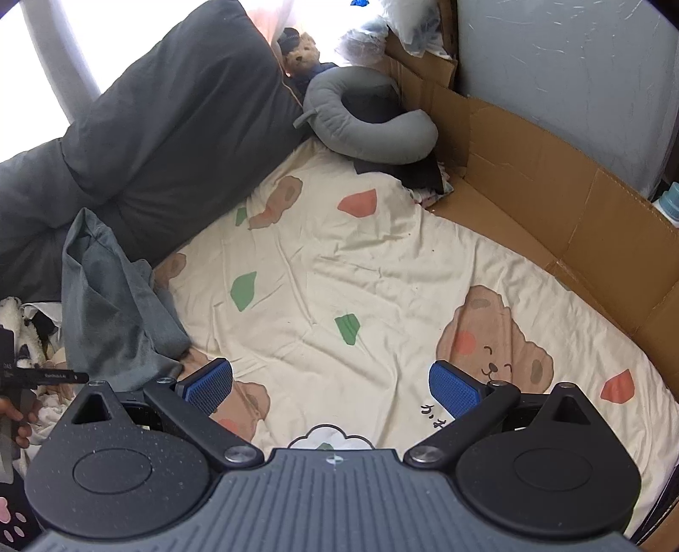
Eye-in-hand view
1. The grey neck pillow at pixel [361, 123] to the dark grey pillows at pixel [170, 128], how far?
approx. 38.8 cm
2. I need to know: is the grey neck pillow at pixel [361, 123] over 30 cm from the camera? Reply YES or NO.
YES
3. Q: distance between the cream bear-print sheet at pixel [382, 272] and the point at [270, 38]?
approx. 58.7 cm
4. Say the depth of the point at [102, 301].
approx. 45.2 cm
5. Depth estimate for the point at [199, 253], please.
approx. 64.1 cm
